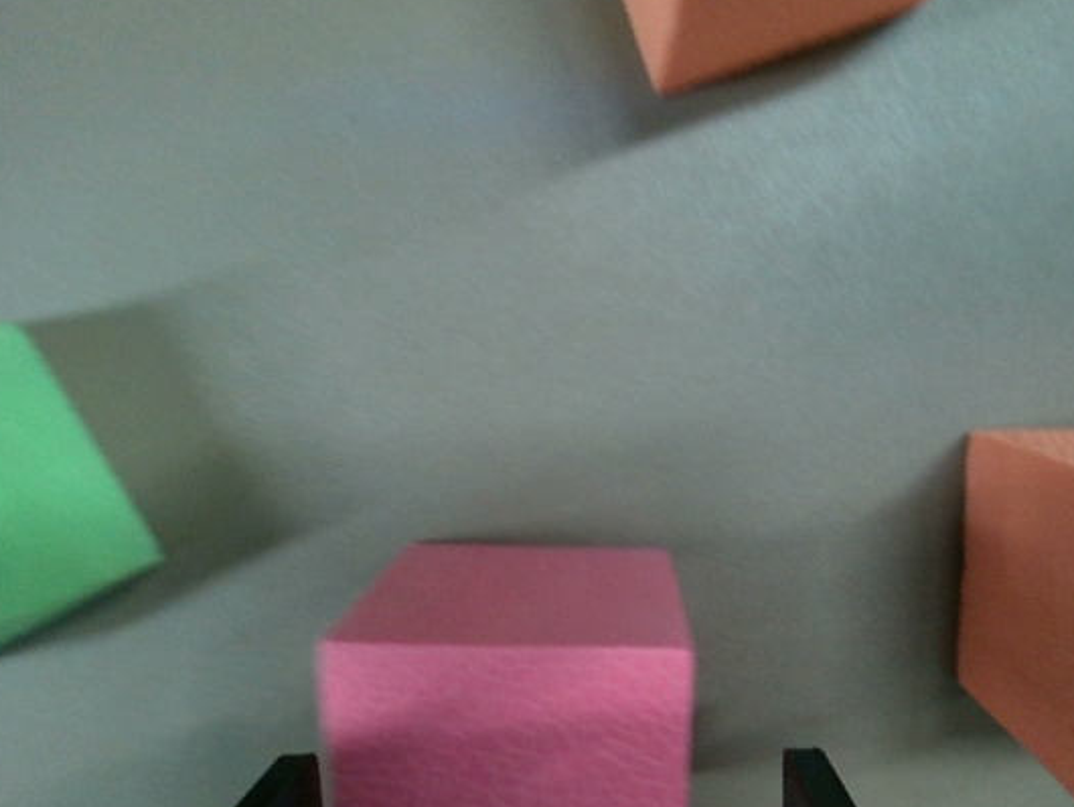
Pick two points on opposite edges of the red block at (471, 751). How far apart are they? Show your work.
Physical size ≈ 5.5 cm
Endpoints: (331, 751), (687, 751)
Size in the image = 687 - 331 = 356 px
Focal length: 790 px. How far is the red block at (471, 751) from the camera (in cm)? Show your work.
Depth = focal length × physical size / size in the image = 790 × 5.5 / 356 = 12.2 cm
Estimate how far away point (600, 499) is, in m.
0.18
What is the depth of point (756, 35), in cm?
14.6
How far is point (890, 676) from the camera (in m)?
0.19
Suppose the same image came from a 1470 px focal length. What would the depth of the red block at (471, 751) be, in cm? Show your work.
Depth = focal length × physical size / size in the image = 1470 × 5.5 / 356 = 22.7 cm
